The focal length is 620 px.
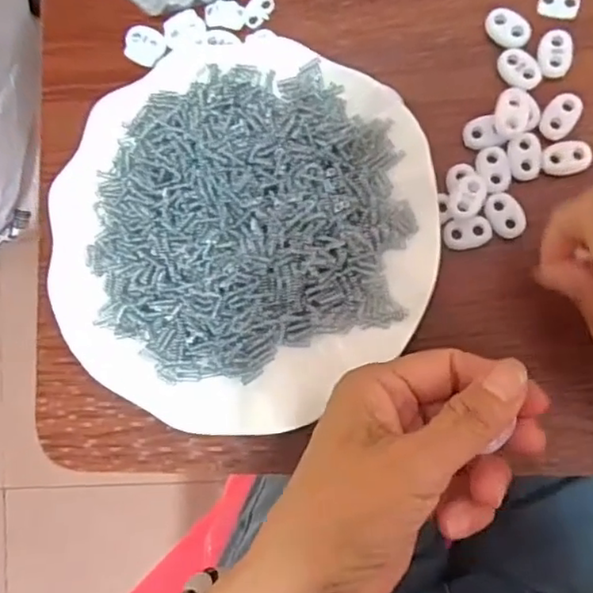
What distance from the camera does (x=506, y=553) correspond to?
0.424 m

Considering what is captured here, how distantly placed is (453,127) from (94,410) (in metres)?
0.235

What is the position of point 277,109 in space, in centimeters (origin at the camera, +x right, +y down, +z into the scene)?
(-0.9, -9.0, 29.5)

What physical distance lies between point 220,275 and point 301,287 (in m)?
0.040

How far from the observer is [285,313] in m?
0.298

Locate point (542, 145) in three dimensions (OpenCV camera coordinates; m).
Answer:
(0.118, -0.072, 0.295)

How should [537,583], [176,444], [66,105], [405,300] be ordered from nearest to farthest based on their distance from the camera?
[405,300] < [176,444] < [66,105] < [537,583]

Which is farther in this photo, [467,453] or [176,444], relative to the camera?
[176,444]

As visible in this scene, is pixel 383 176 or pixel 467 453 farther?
pixel 383 176

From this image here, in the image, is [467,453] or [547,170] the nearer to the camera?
[467,453]

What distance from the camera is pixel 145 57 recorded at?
12.87 inches

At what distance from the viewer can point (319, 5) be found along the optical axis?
0.330 m

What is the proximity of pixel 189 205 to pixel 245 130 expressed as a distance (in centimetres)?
4.6

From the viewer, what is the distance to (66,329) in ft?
0.988

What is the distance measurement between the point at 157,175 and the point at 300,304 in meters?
0.096

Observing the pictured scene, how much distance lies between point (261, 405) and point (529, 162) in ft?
0.566

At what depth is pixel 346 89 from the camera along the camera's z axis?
0.294 meters

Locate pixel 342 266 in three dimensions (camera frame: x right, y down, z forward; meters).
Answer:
(0.022, -0.014, 0.289)

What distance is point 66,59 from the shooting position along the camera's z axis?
35.4cm

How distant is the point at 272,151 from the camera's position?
29.5 centimetres

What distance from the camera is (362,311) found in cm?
28.7

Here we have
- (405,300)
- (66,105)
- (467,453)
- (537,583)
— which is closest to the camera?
(467,453)

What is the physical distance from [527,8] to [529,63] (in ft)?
0.099
